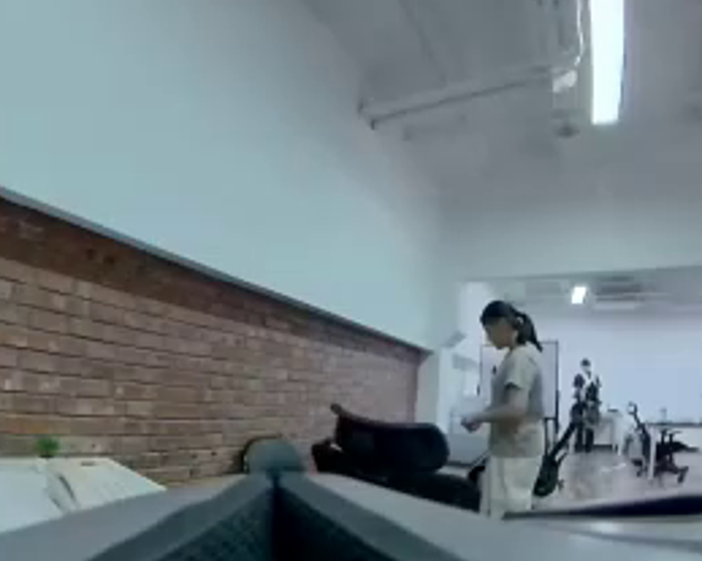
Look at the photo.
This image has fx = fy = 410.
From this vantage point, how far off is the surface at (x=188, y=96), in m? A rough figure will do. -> Roughly 1.24 m.
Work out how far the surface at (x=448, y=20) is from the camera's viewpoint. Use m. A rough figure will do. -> That's 2.33 m.
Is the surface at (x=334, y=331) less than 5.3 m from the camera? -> yes
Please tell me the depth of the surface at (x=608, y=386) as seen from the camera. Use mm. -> The depth is 6187 mm.
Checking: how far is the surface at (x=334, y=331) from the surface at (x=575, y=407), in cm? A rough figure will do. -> They're about 564 cm apart.
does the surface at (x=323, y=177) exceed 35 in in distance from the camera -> yes
